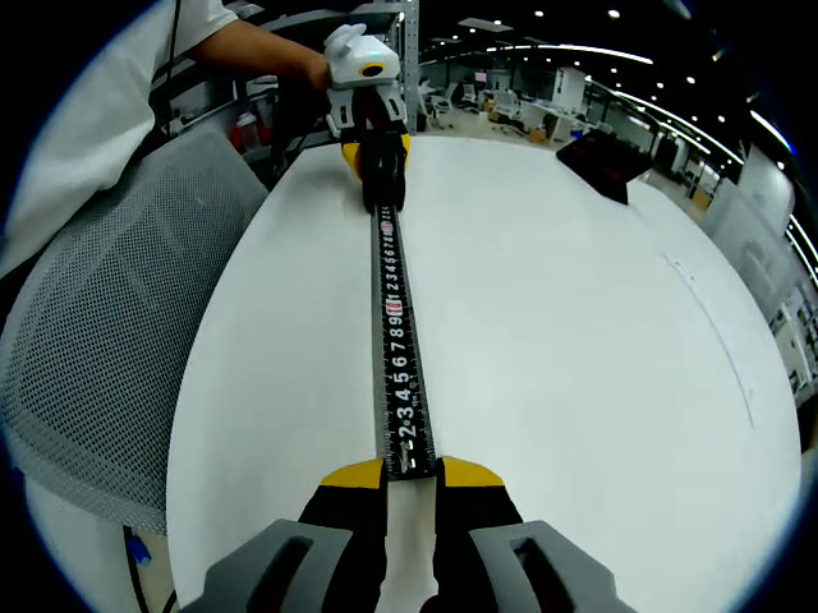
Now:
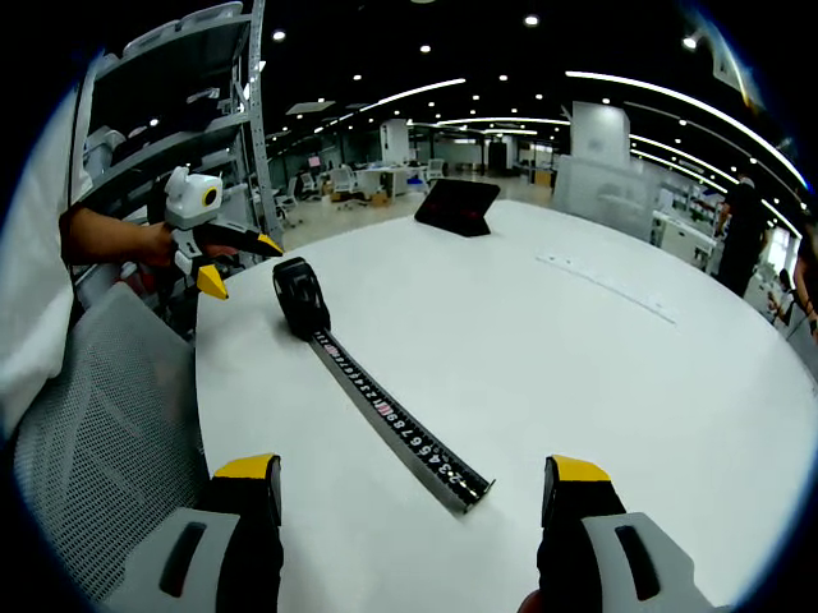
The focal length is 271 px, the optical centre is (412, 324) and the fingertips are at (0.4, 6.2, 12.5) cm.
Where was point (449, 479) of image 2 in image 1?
[399, 428]
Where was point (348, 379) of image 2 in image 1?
[379, 261]
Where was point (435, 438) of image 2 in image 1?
[421, 371]
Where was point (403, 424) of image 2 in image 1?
[400, 334]
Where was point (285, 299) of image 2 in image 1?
[366, 165]
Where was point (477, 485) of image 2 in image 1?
[423, 457]
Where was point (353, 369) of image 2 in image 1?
[395, 253]
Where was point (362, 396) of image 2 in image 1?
[380, 283]
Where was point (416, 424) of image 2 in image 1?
[413, 342]
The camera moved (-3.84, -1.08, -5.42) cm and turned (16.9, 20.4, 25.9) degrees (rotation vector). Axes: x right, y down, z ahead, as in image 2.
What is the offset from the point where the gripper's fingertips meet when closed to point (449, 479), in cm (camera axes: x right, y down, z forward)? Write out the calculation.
In image 1: (399, 428)
Lens distortion: too large to triangulate
Depth ≈ 15.4 cm
Right of the camera ≈ 2.4 cm
Down from the camera ≈ 10.1 cm
Offset = (right, down, depth) - fingertips = (2.4, 10.1, 15.4) - (0.4, 6.2, 12.5) = (2.0, 3.9, 2.9) cm
Would the fingertips close on that exact spot? no
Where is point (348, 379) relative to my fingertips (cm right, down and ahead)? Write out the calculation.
In image 1: (379, 261)
Lens distortion: small
Without the rotation = (379, 261) rotated by (-16.9, -20.4, -25.9) degrees = (267, 384)
Parallax in x = 267 - 348 = -81 px
Pixels from centre = 267 - 412 = -145 px
Depth = (focal length * move right - pixels from centre * move ahead) / parallax = (271 * (-3.84) - (-145) * (-5.42)) / (-81) = (-1040.64 - 785.9) / (-81) = -1826.54 / (-81) = 22.5 cm
Right of the camera ≈ -5.6 cm
Down from the camera ≈ 4.8 cm
Offset = (right, down, depth) - fingertips = (-5.6, 4.8, 22.5) - (0.4, 6.2, 12.5) = (-6.0, -1.4, 10.0) cm
Would the fingertips close on that exact spot? no
